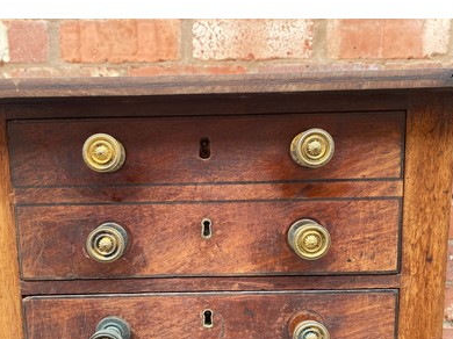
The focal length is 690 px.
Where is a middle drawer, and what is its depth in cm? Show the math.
Location: (209, 239)
Edge pixels: (21, 243), (397, 236)
Apparent span = sqrt((397 - 21)^2 + (243 - 236)^2) = 376 px
Physical span: about 39.1 cm
Distance from the camera = focal length * physical span / apparent span = 690 * 39.1 / 376 = 71.8 cm
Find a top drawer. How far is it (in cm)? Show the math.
Location: (207, 150)
Edge pixels: (12, 153), (402, 146)
Apparent span = sqrt((402 - 12)^2 + (153 - 146)^2) = 390 px
Physical span: about 39.8 cm
Distance from the camera = focal length * physical span / apparent span = 690 * 39.8 / 390 = 70.4 cm
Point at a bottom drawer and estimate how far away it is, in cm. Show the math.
Location: (211, 329)
Edge pixels: (27, 332), (393, 325)
Apparent span = sqrt((393 - 27)^2 + (332 - 325)^2) = 366 px
Physical span: about 38.8 cm
Distance from the camera = focal length * physical span / apparent span = 690 * 38.8 / 366 = 73.1 cm
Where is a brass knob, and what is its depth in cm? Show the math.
Location: (313, 148)
Edge pixels: (292, 154), (332, 142)
Apparent span = sqrt((332 - 292)^2 + (154 - 142)^2) = 42 px
Physical span: about 4.1 cm
Distance from the camera = focal length * physical span / apparent span = 690 * 4.1 / 42 = 67.4 cm
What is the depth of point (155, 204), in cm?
70.7
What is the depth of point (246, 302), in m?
0.73
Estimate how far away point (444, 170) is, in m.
0.70
